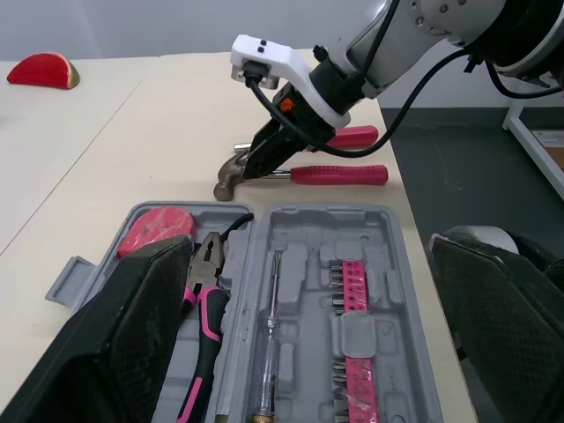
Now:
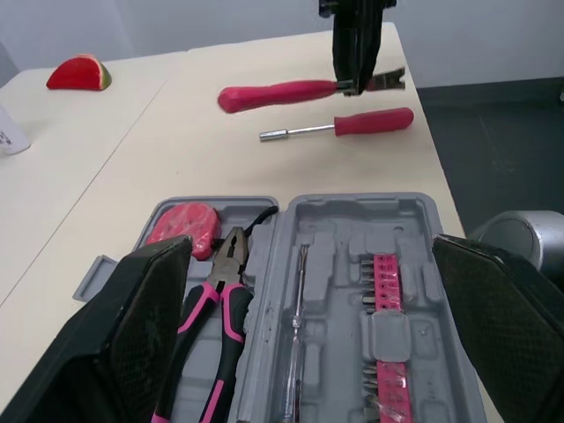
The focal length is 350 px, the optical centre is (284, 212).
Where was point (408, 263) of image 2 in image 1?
[373, 269]
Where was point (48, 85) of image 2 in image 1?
[9, 79]
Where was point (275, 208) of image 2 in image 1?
[250, 215]
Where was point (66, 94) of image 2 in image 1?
[29, 90]
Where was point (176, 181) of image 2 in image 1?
[150, 186]
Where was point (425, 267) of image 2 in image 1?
[388, 273]
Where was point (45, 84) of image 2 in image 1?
[6, 78]
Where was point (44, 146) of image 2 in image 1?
[5, 143]
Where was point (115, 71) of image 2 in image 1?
[84, 71]
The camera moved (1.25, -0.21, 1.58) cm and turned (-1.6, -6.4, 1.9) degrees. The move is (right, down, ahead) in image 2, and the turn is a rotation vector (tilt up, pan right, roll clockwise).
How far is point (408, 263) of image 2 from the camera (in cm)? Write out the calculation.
Match in image 1: (373, 269)
Lens distortion: small
With the camera's turn undone = (373, 269) rotated by (1.6, 6.4, -1.9) degrees = (417, 257)
Shift in x = 417 - 408 = 9 px, too small to triangulate
Depth ≈ 24.3 cm
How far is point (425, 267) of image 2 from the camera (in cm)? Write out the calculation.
Match in image 1: (388, 273)
Lens distortion: small
With the camera's turn undone = (388, 273) rotated by (1.6, 6.4, -1.9) degrees = (434, 261)
Shift in x = 434 - 425 = 9 px, too small to triangulate
Depth ≈ 23.7 cm
